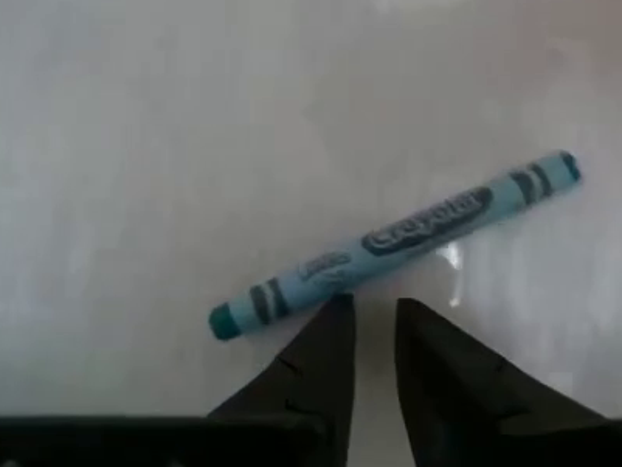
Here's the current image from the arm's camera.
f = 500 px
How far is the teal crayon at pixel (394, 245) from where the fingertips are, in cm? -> It measures 1.6cm.
